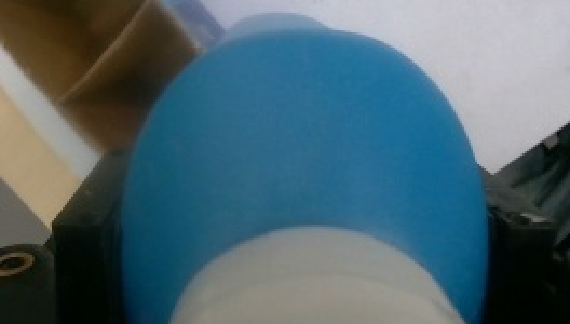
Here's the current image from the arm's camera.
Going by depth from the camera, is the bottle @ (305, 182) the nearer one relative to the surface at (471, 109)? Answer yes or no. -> Yes
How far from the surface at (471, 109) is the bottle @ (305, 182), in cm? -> 41.3
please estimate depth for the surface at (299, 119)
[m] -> 0.072
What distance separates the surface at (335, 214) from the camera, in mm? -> 68
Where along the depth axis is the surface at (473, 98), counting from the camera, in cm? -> 44.1
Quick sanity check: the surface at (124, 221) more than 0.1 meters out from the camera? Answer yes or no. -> No
